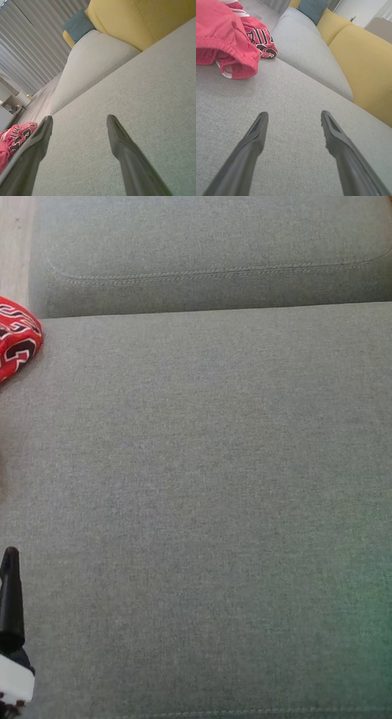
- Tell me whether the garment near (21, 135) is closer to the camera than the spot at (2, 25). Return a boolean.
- True
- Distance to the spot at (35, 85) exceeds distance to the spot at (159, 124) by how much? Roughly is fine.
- ~373 centimetres.
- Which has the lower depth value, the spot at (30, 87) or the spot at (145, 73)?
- The spot at (145, 73).
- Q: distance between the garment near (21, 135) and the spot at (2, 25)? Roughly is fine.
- ~394 centimetres.
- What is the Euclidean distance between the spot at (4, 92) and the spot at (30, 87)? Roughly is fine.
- ~89 centimetres.
